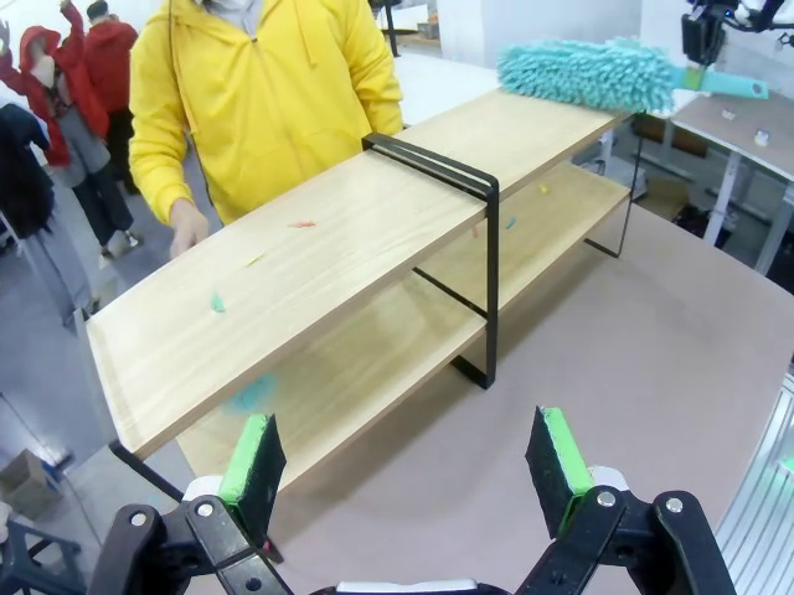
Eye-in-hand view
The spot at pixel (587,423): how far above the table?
0 mm.

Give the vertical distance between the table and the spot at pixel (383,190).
342 mm.

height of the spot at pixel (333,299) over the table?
339 mm.

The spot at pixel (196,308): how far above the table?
340 mm.

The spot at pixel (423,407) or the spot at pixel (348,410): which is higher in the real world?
The spot at pixel (348,410).

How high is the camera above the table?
603 mm.

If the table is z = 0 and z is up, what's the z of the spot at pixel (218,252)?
342 mm.

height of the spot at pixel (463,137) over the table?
342 mm.

